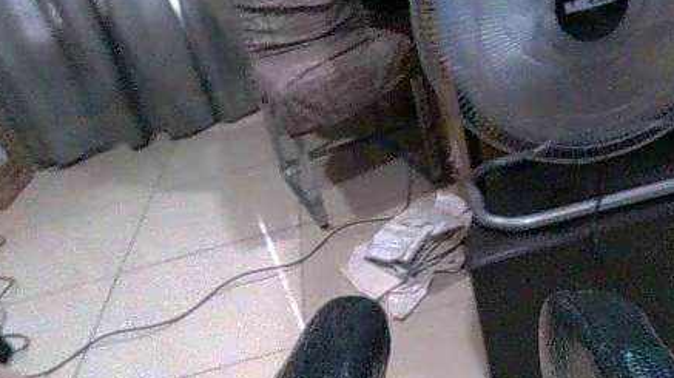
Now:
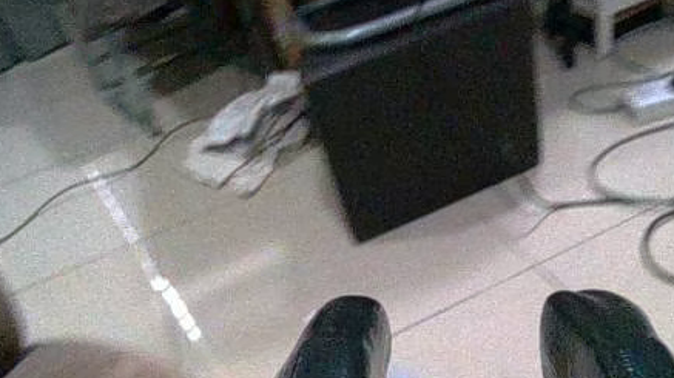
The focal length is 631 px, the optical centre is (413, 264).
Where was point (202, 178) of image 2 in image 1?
[362, 287]
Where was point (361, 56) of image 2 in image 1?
[532, 244]
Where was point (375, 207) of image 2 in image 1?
[518, 377]
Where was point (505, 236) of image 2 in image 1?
out of view
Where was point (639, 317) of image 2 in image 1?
on the gripper
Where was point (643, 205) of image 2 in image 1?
out of view
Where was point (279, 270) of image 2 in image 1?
out of view
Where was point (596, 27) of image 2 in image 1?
out of view
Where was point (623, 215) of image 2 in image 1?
out of view
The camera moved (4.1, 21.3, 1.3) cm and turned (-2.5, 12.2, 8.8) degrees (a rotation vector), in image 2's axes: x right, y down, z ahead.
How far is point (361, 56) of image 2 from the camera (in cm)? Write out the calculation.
Same point in image 1: (532, 244)
Lens distortion: small
With the camera's turn undone = (532, 244) rotated by (2.5, -12.2, -8.8) degrees = (390, 209)
Parallax in y = 209 − 56 = 153 px
Pixels from centre = 209 − 264 = -55 px
Depth = (focal length × move down − pixels from centre × move ahead) ÷ parallax = (631 × 21.3 − (-55) × 1.3) ÷ 153 = (13440.3 − (-71.5)) ÷ 153 = 13511.8 ÷ 153 = 88.3 cm
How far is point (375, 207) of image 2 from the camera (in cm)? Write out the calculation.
Same point in image 1: (518, 377)
Lens distortion: small
With the camera's turn undone = (518, 377) rotated by (2.5, -12.2, -8.8) degrees = (397, 341)
Parallax in y = 341 − 207 = 134 px
Pixels from centre = 341 − 264 = 77 px
Depth = (focal length × move down − pixels from centre × move ahead) ÷ parallax = (631 × 21.3 − 77 × 1.3) ÷ 134 = (13440.3 − 100.1) ÷ 134 = 13340.2 ÷ 134 = 99.6 cm
